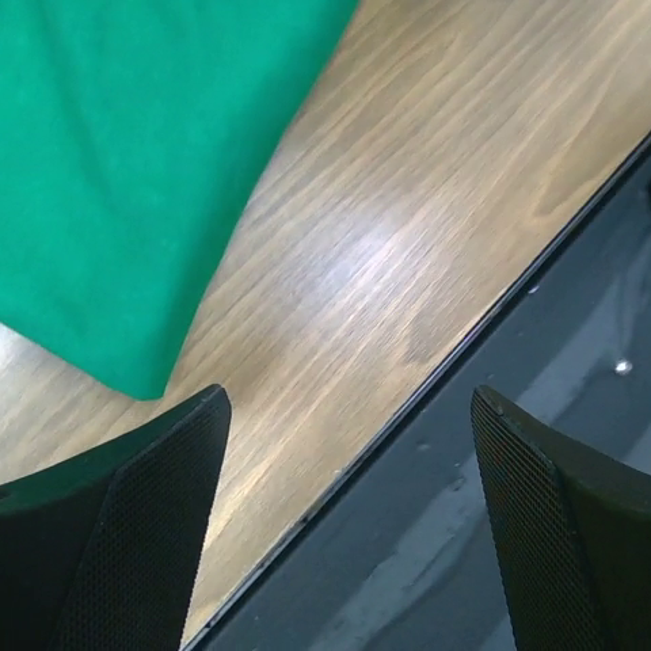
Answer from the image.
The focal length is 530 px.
the green cloth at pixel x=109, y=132 offset from gripper (L/R) (inches; positive means left):
3.6
forward distance from the jaw tips along the tool axis to the green cloth (inches):
4.1
